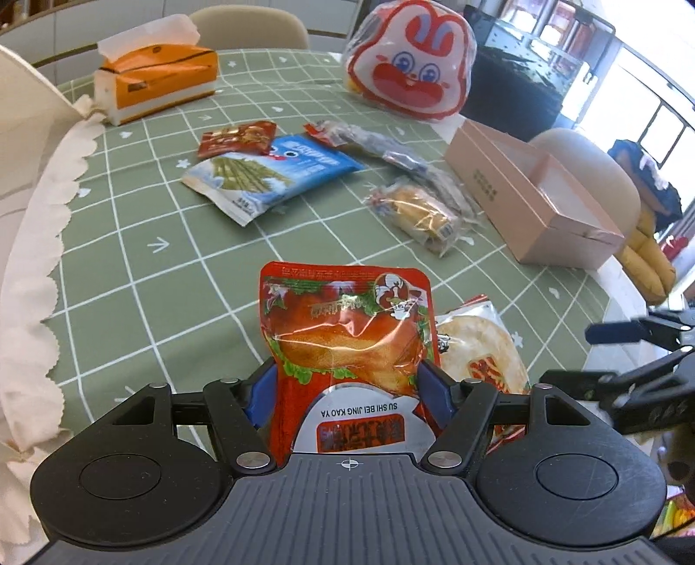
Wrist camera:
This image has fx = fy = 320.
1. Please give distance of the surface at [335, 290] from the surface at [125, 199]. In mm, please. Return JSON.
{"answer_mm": 197}
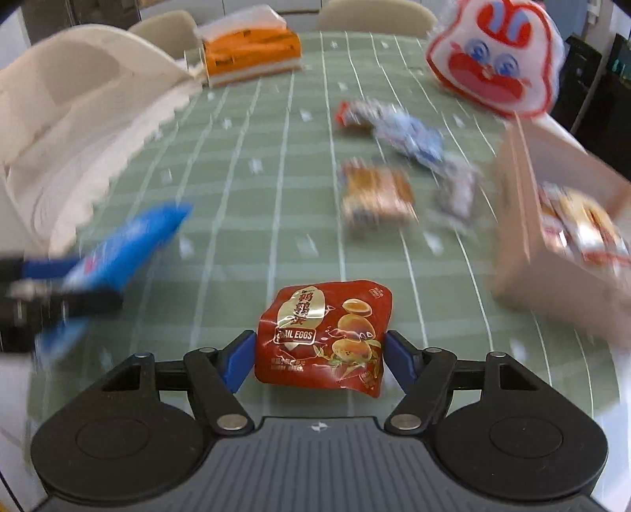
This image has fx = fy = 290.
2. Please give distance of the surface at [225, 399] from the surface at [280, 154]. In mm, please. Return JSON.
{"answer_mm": 263}
